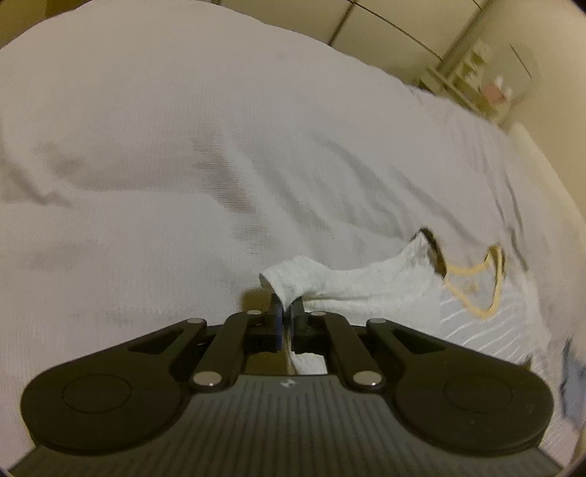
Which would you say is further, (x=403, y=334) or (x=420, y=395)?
(x=403, y=334)

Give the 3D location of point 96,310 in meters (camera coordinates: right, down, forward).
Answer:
(-0.118, 0.041, 0.132)

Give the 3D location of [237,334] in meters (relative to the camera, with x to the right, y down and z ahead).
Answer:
(-0.018, 0.030, 0.086)

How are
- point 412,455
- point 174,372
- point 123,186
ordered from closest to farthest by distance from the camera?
point 412,455
point 174,372
point 123,186

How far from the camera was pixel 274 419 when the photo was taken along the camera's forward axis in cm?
5.1

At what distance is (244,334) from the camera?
88 mm

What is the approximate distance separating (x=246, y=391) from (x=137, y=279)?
4.98 inches

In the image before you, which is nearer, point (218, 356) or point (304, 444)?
point (304, 444)

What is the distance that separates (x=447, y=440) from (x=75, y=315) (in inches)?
7.29

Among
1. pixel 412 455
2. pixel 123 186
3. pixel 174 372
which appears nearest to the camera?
pixel 412 455

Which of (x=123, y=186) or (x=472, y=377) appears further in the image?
(x=123, y=186)

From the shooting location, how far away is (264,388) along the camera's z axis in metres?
0.06

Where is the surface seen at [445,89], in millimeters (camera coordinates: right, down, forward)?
(974, -975, 1327)

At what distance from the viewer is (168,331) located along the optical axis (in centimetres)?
8.7

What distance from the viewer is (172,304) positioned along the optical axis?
155mm

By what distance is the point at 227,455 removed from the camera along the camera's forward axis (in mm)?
41

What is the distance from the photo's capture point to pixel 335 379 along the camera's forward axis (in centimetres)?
6.4

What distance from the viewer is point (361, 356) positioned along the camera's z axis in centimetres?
7.3

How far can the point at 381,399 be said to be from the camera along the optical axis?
2.18 inches

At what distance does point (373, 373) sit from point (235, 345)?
4.2 cm

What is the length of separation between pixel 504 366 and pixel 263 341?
8.1 centimetres

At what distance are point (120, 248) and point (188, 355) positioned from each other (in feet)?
0.38

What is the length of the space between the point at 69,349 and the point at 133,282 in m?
0.06
